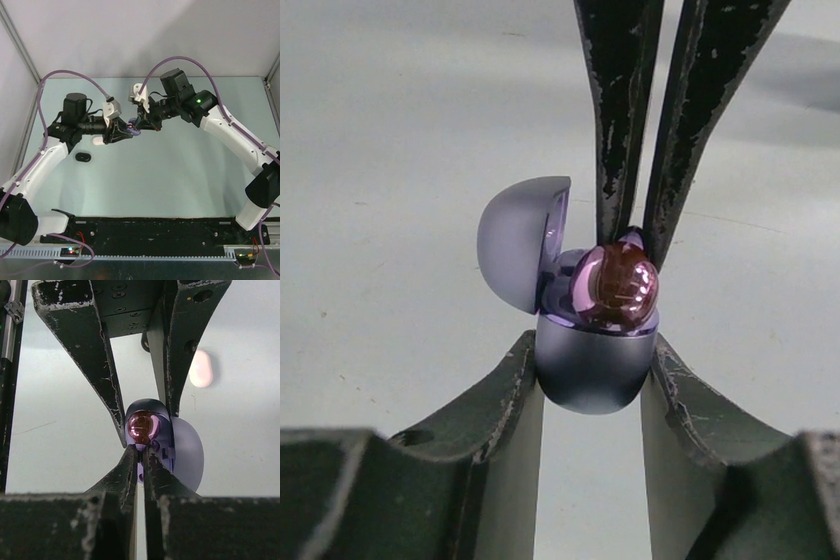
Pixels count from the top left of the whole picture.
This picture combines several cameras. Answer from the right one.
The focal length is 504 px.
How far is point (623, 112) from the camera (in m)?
0.09
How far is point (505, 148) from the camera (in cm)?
46.7
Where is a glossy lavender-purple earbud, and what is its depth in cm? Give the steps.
Pixel: (617, 286)
Endpoints: (573, 308), (654, 268)
Apparent span = sqrt((654 - 573)^2 + (308 - 268)^2) = 90 px
True span ≈ 1.9 cm
Distance from the camera = focal length * true span / apparent span = 504 * 1.9 / 90 = 10.6 cm
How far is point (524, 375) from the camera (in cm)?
10.7
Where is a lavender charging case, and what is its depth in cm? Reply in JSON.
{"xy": [596, 371], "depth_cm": 11.1}
